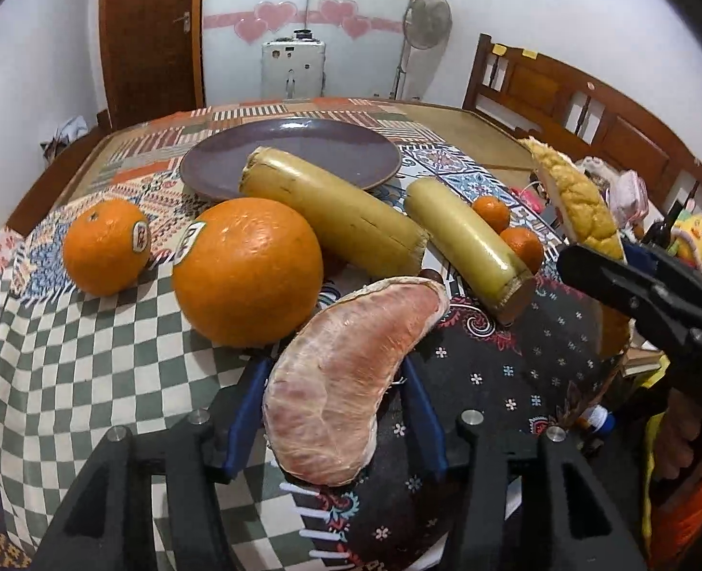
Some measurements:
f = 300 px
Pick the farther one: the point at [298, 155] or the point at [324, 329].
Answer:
point at [298, 155]
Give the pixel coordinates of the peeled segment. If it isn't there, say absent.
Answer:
[343, 379]
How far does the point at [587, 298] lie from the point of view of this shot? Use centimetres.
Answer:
18.5
